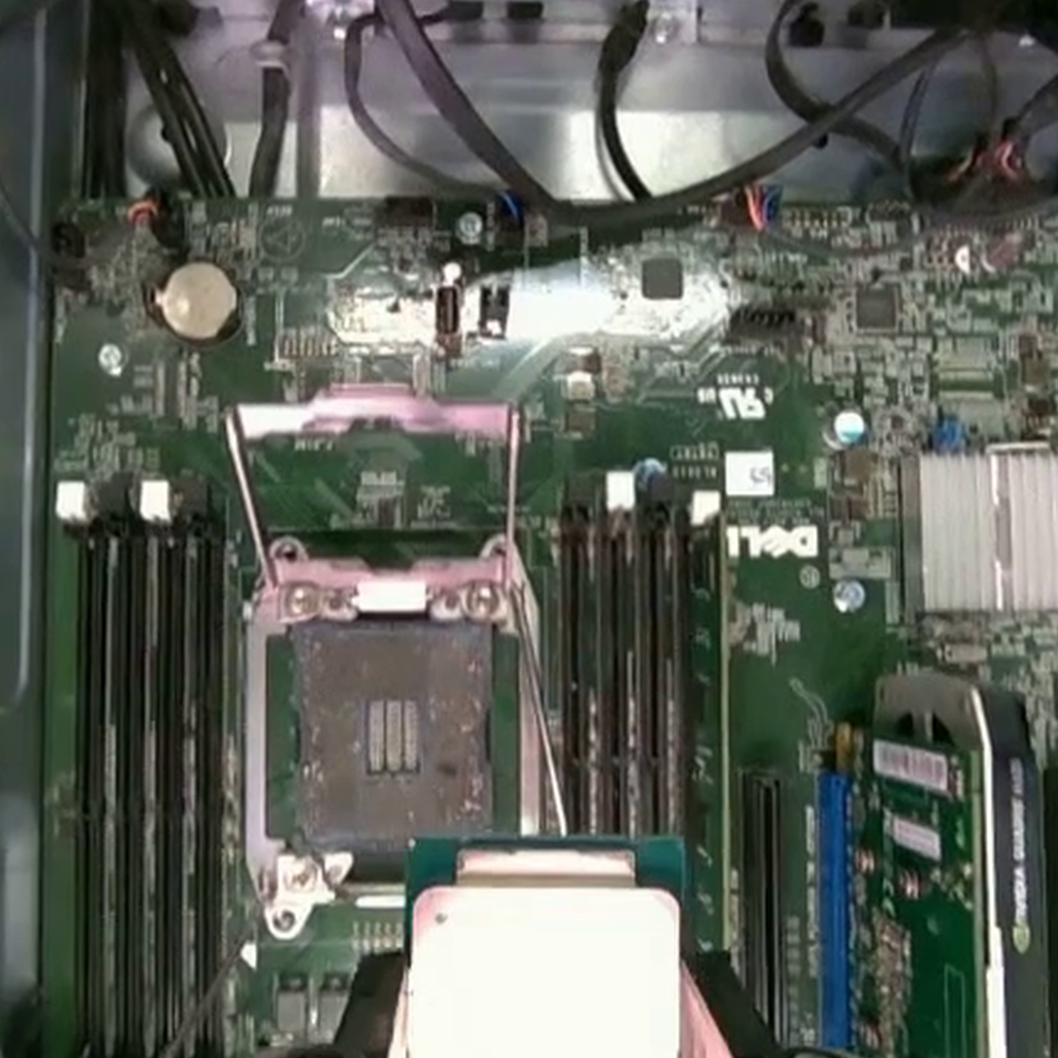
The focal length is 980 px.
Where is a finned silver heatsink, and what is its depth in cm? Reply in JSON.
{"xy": [997, 517], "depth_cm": 25.0}
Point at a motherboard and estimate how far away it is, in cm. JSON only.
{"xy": [791, 549], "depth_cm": 26.1}
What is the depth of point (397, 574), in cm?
24.8
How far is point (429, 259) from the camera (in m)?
0.262
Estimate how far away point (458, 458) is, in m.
0.259
